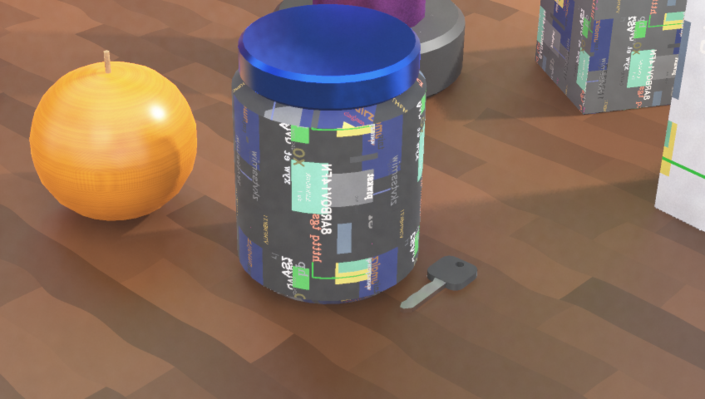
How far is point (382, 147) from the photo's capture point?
51.8 cm

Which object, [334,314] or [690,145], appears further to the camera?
[690,145]

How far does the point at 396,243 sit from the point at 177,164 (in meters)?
0.110

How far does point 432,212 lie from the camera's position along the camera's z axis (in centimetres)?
62.2

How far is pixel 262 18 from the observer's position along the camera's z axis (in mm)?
546

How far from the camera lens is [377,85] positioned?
1.661ft

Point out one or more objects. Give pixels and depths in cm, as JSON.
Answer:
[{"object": "jar", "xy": [328, 151], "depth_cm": 51.2}]

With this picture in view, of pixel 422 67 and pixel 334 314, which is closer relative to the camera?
pixel 334 314

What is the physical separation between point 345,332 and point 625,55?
25.2 cm

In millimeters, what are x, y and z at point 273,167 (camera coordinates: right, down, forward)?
(-31, -13, 523)

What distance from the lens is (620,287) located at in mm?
571

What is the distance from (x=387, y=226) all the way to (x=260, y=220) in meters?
0.053

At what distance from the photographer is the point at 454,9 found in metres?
0.742

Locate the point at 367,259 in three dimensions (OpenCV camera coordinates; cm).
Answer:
(0.6, 2.5, 54.3)

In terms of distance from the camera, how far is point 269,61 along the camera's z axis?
510mm

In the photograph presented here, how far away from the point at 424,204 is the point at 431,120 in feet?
0.287

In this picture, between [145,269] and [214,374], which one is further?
[145,269]

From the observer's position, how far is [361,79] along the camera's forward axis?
19.76 inches
